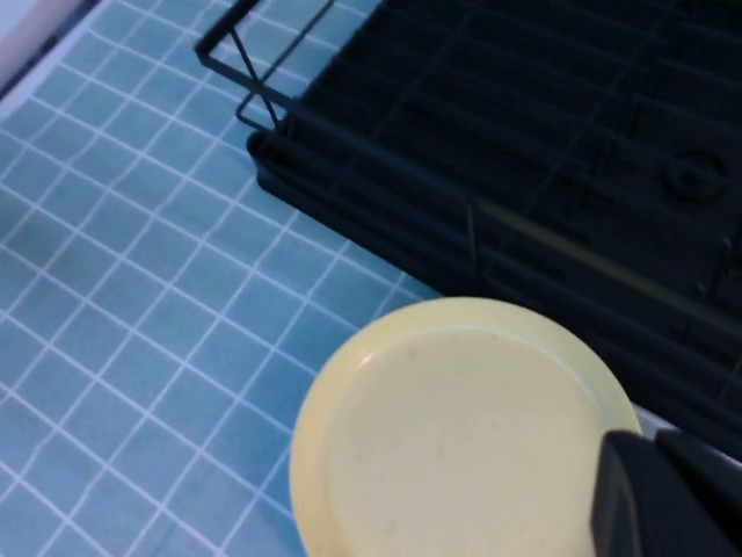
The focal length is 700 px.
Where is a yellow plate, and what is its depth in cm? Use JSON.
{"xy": [452, 426], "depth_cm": 40.7}
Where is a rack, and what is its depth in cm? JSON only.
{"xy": [535, 153], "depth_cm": 49.8}
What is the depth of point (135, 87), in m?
0.60
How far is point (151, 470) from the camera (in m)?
0.45
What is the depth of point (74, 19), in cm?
63.8
